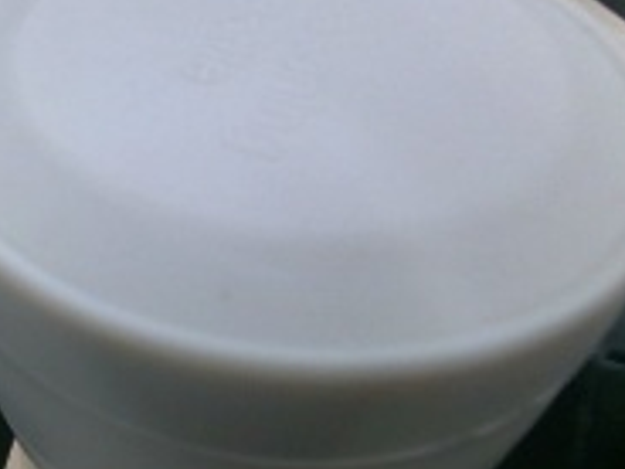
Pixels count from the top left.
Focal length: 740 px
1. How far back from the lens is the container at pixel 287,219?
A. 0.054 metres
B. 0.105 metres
A. 0.054 metres
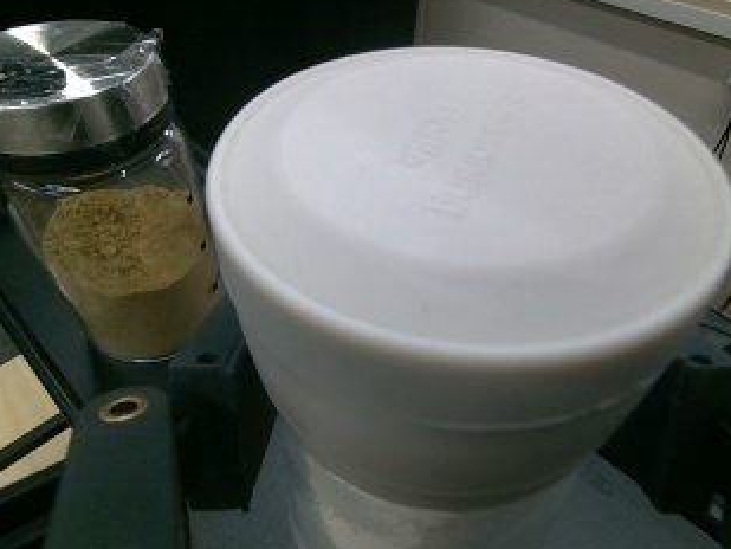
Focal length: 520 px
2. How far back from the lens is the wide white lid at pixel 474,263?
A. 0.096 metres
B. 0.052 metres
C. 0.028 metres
B. 0.052 metres
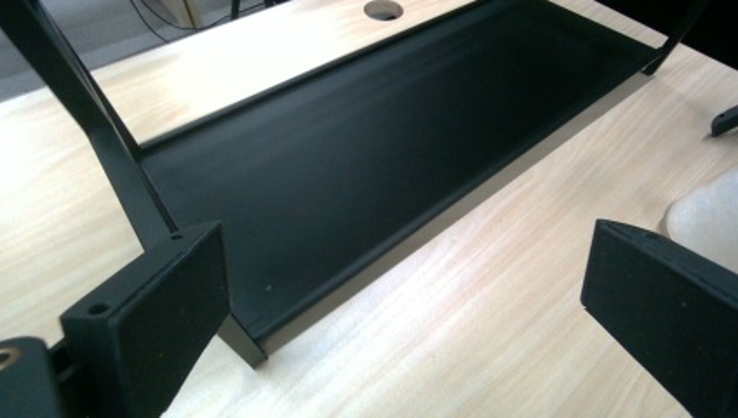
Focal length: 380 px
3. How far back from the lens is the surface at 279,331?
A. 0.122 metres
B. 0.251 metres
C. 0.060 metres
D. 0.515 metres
B. 0.251 metres
